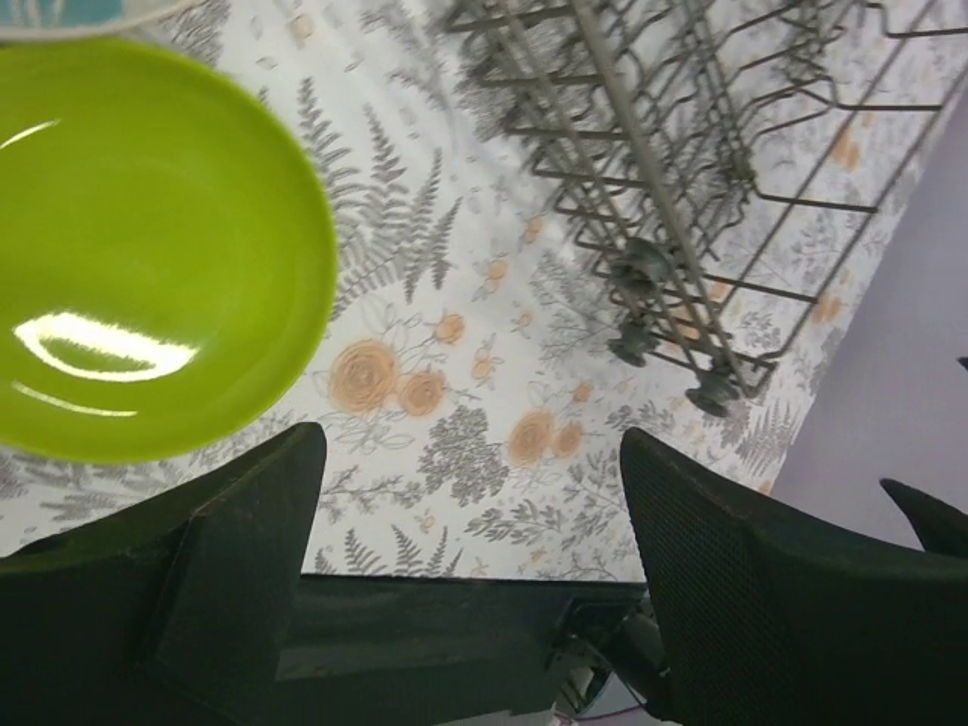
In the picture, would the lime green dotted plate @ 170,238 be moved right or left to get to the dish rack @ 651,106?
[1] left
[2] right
[2]
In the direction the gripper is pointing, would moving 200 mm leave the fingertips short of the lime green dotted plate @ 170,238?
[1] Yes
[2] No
[2]
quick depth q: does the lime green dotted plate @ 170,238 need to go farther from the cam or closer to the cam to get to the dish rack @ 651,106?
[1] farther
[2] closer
[1]
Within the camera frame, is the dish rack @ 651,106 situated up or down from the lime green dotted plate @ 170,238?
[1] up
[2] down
[1]
